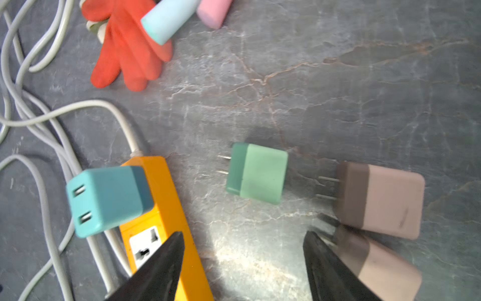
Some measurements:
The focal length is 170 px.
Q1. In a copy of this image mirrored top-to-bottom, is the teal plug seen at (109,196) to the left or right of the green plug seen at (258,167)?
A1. left

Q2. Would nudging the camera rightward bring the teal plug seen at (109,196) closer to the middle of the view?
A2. no

